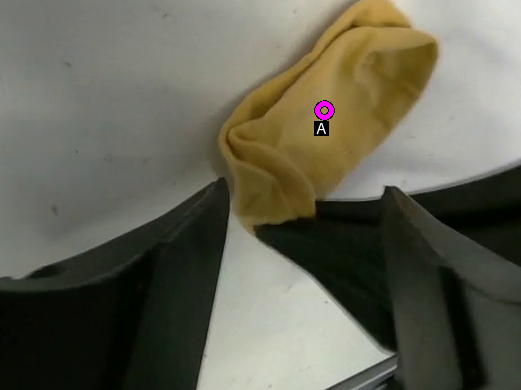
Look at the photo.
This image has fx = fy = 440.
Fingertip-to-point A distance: 6.1 cm.
